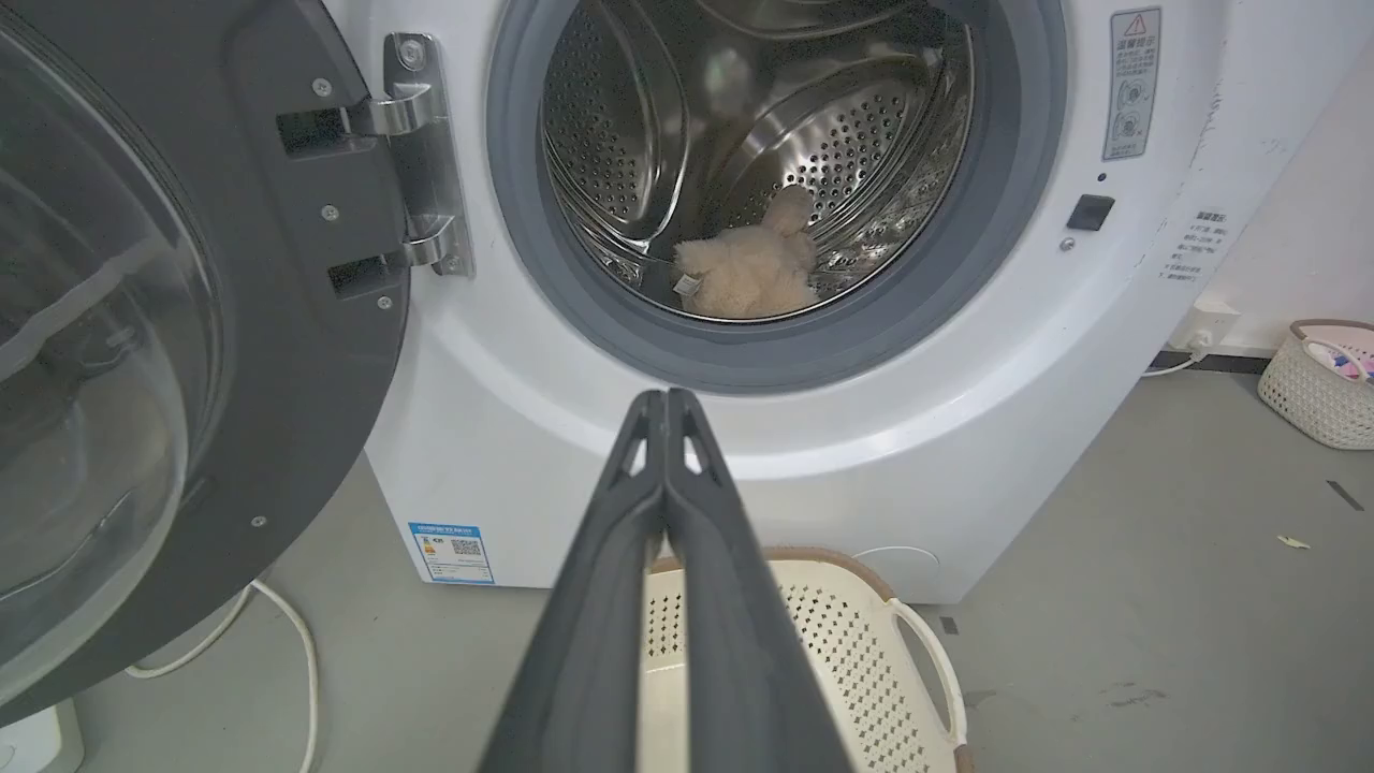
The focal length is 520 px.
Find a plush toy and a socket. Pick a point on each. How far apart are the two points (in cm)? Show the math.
Plush toy: at (746, 266), depth: about 53.2 cm
Socket: at (1209, 320), depth: about 95.1 cm
Gap across the image: about 96.0 cm
Depth gap = 95.1 - 53.2 = 41.9 cm
Straight-line distance = sqrt(gap across the image^2 + depth gap^2) = sqrt(96.0^2 + 41.9^2) = 104.7 cm
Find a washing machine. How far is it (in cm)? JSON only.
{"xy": [355, 200], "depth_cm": 26.3}
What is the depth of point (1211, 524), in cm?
74.1
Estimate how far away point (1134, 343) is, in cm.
36.0
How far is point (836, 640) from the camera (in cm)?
53.2
